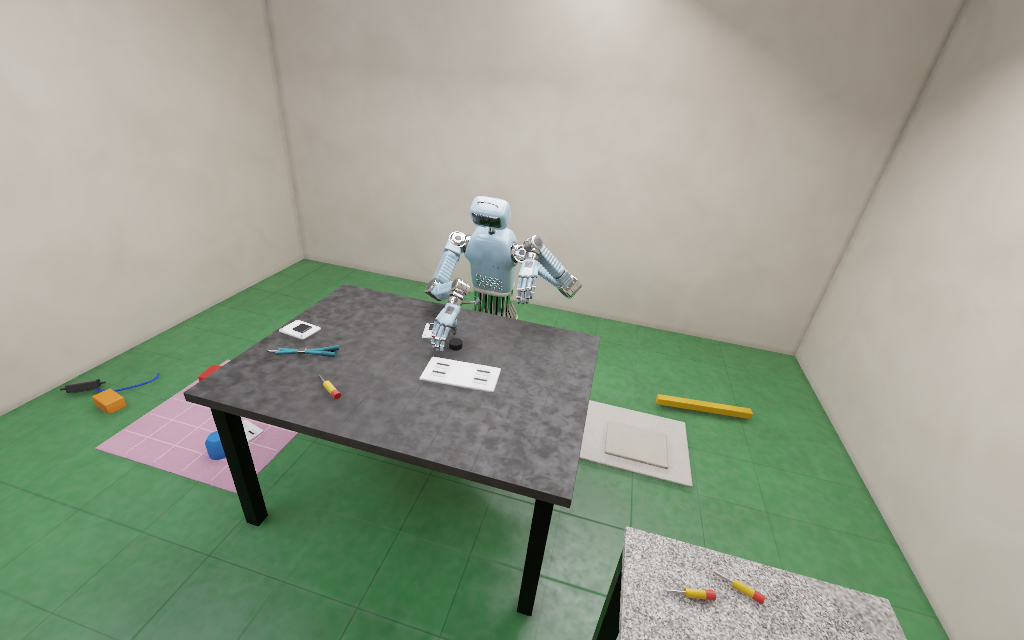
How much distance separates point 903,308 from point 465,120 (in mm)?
3114

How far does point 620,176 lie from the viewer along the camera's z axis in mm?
3373

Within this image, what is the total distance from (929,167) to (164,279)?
4854mm

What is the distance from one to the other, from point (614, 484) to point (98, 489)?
2464 millimetres

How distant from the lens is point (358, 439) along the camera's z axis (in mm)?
1461

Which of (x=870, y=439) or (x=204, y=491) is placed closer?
(x=204, y=491)

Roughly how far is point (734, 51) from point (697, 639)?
10.550 ft

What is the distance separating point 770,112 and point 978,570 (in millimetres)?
2652

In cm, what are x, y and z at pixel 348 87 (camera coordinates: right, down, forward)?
(-131.9, -187.6, 359.2)

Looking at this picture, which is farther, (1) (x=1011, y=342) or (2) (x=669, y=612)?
(1) (x=1011, y=342)

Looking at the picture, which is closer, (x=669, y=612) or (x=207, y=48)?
(x=669, y=612)

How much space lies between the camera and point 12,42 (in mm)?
2136

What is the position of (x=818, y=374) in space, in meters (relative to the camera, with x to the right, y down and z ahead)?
(2.228, 0.396, 3.236)

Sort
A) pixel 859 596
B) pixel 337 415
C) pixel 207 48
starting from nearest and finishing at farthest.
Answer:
pixel 859 596
pixel 337 415
pixel 207 48

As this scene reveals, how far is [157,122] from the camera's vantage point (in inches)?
112.45

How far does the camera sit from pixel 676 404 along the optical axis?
2.889 meters

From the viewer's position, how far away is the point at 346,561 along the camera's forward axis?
1.863m

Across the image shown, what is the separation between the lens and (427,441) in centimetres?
148.0

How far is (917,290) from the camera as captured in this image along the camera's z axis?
2399mm

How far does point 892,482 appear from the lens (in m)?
2.292

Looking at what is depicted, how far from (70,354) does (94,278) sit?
468 mm

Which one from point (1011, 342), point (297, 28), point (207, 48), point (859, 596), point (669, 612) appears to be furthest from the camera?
point (297, 28)

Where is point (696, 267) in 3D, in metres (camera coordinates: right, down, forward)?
(1.467, -0.418, 3.540)
